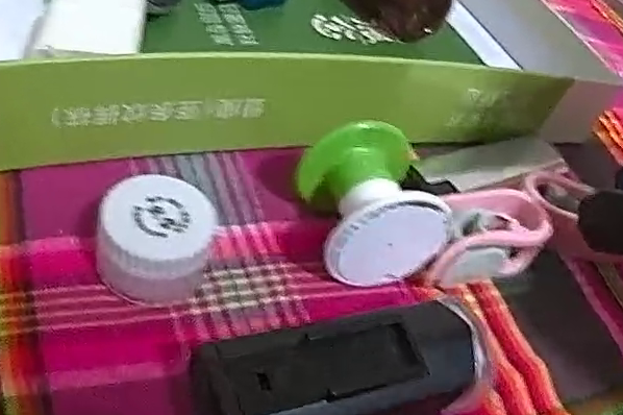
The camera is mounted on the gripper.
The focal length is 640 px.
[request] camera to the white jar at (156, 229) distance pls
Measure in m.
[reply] 0.139 m
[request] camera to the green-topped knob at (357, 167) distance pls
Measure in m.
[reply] 0.165 m
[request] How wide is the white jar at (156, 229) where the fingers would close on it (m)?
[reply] 0.026 m
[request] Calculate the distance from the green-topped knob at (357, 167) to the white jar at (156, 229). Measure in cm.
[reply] 5.6 cm
